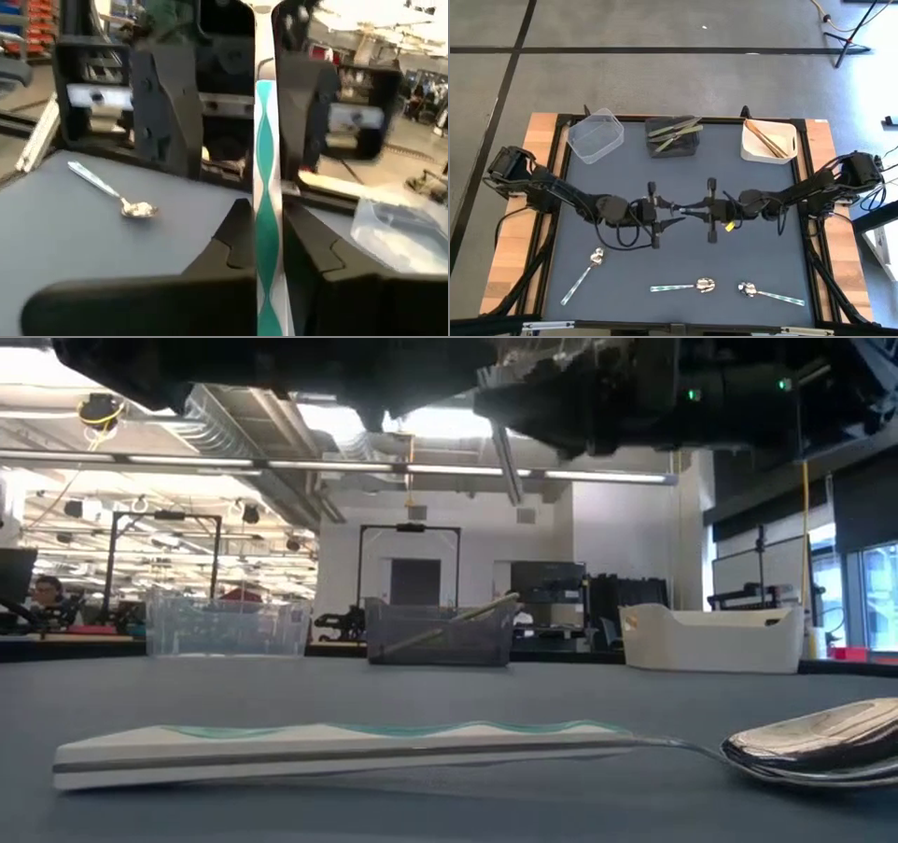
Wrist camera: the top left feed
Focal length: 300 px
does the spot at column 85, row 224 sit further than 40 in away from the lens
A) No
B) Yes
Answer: A
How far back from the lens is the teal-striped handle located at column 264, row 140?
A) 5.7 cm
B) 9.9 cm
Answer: B
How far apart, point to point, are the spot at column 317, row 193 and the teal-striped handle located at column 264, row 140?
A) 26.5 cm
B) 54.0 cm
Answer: B
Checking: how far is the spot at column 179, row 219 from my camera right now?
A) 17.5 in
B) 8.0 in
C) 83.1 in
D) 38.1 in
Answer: A
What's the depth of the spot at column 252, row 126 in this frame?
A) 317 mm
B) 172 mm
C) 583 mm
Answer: B
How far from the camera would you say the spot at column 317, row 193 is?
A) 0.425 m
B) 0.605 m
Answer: B
